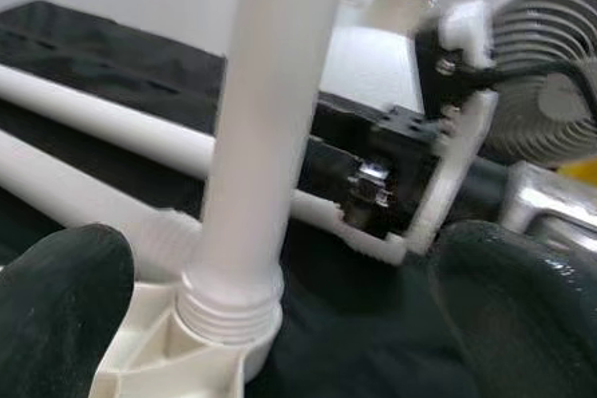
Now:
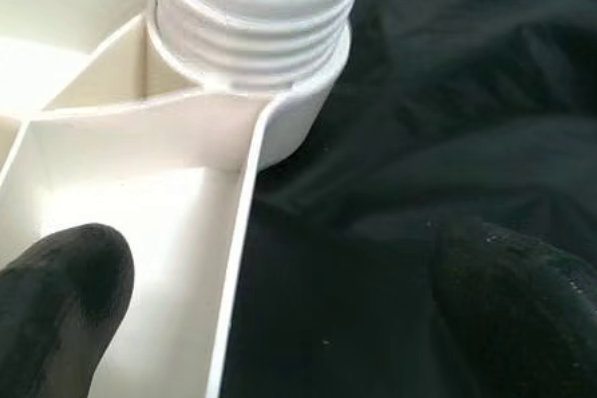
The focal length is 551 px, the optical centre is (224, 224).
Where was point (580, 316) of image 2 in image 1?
on the gripper
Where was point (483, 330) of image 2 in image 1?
on the gripper
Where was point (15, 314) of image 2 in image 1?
on the gripper
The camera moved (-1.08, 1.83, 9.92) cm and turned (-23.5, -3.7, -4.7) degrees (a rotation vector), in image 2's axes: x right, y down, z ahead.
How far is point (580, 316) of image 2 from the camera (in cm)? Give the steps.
In image 1: it moves with the camera, so can't triangulate
Depth ≈ 6.5 cm
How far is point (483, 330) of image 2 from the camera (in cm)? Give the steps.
In image 1: it moves with the camera, so can't triangulate
Depth ≈ 8.1 cm
